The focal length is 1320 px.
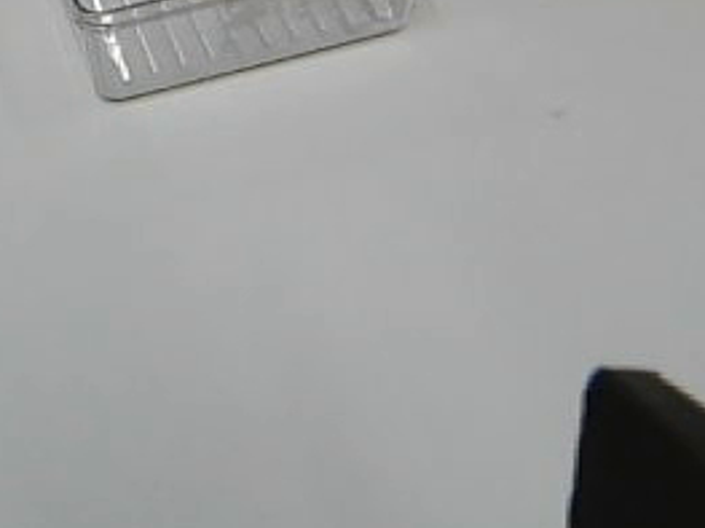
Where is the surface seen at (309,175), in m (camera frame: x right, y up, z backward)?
(-0.014, 0.030, -0.454)

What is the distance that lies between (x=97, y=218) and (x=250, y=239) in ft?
0.17

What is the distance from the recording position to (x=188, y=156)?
0.45 metres

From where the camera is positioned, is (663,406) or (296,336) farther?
(296,336)

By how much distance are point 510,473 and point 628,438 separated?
0.29 meters

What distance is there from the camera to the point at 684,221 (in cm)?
45.6

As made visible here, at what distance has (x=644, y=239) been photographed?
17.71 inches

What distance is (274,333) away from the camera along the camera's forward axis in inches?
16.38

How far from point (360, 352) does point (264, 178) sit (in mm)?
74

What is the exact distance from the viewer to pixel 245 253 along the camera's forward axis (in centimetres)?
43.2

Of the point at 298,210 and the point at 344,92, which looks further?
the point at 344,92

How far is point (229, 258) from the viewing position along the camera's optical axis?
1.411 ft

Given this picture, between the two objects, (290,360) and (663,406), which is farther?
(290,360)

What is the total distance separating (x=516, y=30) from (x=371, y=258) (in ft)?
0.40

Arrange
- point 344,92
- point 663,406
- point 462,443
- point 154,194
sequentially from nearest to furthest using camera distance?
point 663,406, point 462,443, point 154,194, point 344,92

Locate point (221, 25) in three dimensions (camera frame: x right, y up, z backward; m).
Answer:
(-0.045, 0.082, -0.450)

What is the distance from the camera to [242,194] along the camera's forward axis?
44.6 centimetres

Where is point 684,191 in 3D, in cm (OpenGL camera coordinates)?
(11.0, 2.5, -46.2)

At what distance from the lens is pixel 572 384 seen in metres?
0.42

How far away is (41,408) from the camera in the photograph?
0.39 meters

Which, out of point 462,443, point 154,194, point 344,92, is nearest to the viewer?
point 462,443

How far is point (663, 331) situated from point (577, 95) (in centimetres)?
9.8

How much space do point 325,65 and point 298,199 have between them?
0.207 feet
